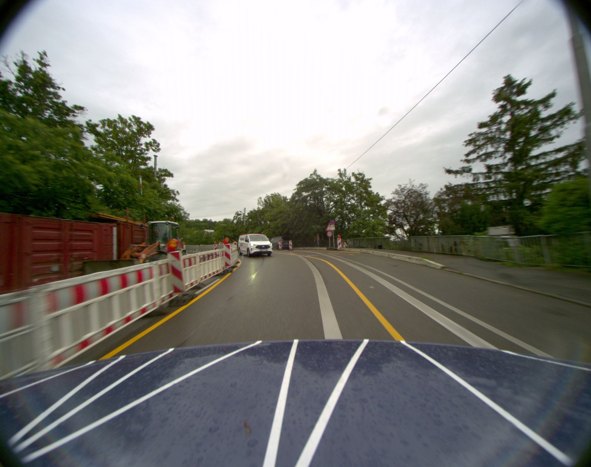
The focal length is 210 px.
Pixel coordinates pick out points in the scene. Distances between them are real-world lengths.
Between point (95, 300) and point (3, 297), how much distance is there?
597cm

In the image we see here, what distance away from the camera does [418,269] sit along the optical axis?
8.56m

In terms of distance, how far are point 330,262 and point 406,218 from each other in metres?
7.40

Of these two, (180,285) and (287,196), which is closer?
(180,285)

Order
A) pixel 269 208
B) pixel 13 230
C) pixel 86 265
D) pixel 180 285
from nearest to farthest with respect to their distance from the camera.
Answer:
pixel 180 285, pixel 13 230, pixel 86 265, pixel 269 208

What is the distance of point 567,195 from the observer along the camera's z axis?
5966 mm

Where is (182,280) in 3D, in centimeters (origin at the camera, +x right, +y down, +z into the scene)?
(-281, 109, 509)

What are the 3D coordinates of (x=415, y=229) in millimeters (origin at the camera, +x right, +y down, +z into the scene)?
(7800, -414, 13616)

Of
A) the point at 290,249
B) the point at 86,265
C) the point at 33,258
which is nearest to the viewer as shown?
the point at 33,258

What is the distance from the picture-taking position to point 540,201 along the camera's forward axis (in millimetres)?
13391

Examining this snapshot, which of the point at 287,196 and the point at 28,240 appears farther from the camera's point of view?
the point at 287,196

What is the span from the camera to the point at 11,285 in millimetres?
5975

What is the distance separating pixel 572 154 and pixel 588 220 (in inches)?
442

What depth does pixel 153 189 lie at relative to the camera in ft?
56.8

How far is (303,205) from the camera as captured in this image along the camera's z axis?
1035 inches

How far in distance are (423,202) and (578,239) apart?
9.51 meters

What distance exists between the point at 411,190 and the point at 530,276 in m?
9.13

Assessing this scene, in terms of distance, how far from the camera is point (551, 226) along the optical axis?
20.0ft

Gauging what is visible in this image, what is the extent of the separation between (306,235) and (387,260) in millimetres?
21801

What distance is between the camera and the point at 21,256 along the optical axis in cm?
621

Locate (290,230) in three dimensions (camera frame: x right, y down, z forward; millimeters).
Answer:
(-1058, -989, 36047)

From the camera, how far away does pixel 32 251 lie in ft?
21.2

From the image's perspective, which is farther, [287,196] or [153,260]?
[287,196]
